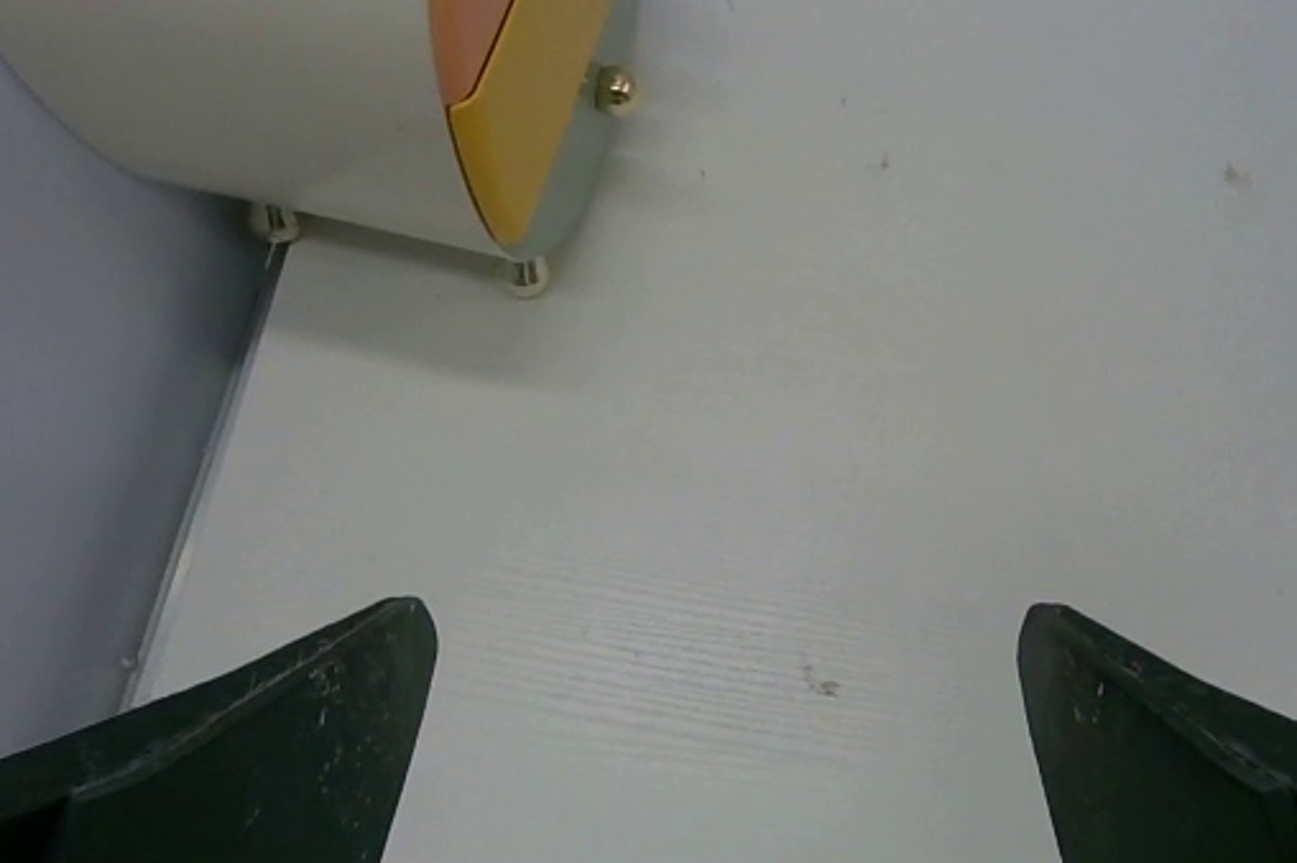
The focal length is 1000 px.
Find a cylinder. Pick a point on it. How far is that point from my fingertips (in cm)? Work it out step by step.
Where the fingertips would meet: pixel (726, 617), depth ~ 14.9 cm
Cylinder: pixel (264, 54), depth ~ 29.6 cm
Ahead = object depth - fingertip depth = 29.6 - 14.9 = 14.7 cm
Right of the fingertips ~ -14.4 cm
Down from the fingertips ~ -15.1 cm
Distance = sqrt(ahead**2 + right**2 + down**2) = sqrt(14.7**2 + (-14.4)**2 + (-15.1)**2) = 25.5 cm
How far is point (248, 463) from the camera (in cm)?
44.8
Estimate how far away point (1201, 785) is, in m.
0.089
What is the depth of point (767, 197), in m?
0.501
